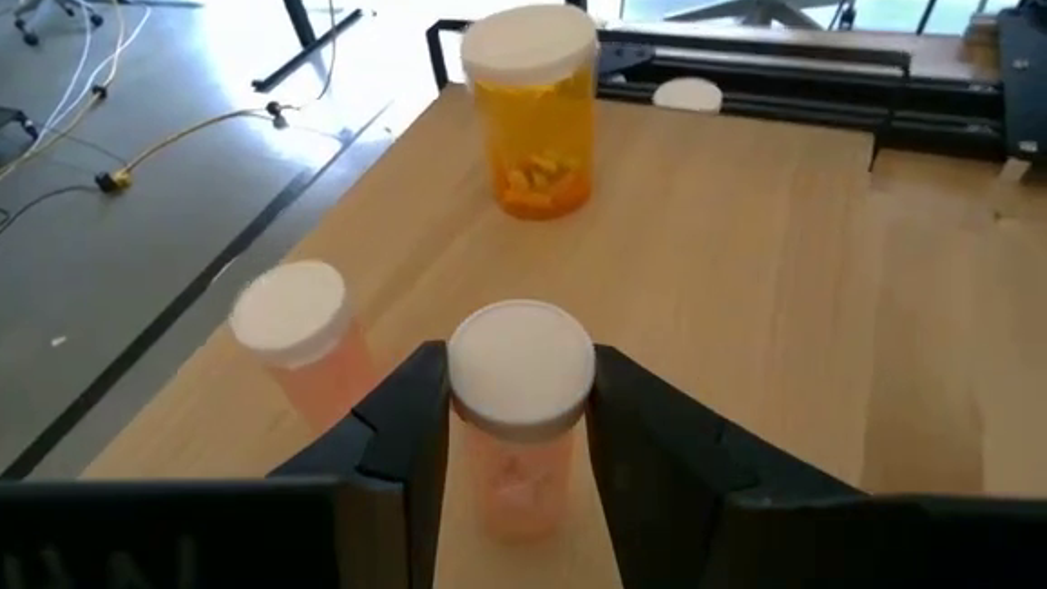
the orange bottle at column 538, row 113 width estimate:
3.9 centimetres.
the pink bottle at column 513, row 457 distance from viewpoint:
10.6 centimetres.
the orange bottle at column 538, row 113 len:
7.5 centimetres.
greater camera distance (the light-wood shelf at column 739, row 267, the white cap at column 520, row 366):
The light-wood shelf.
